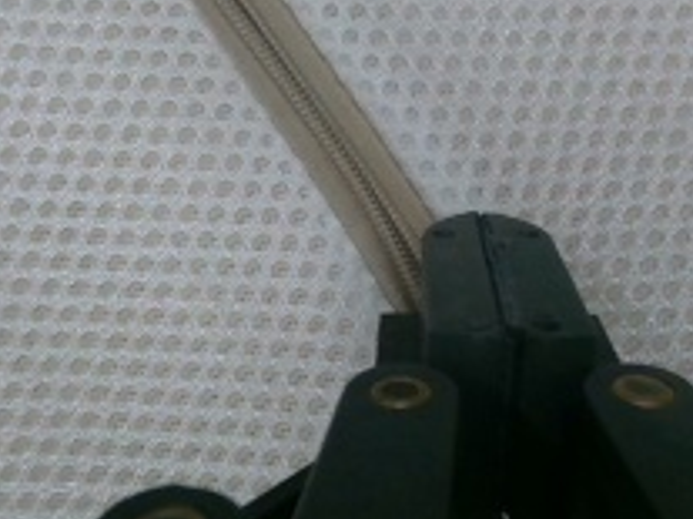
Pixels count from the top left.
depth reading for the spot at <115, 122> - 12.4 cm
measured depth of the spot at <58, 189> - 12.4 cm
range the spot at <222, 487> to the spot at <266, 98> - 6.2 cm
range to the spot at <266, 98> - 12.0 cm
the spot at <590, 269> observed depth - 10.8 cm
sensor-to-spot at <222, 487> distance - 11.3 cm
the spot at <266, 363> observed depth - 11.5 cm
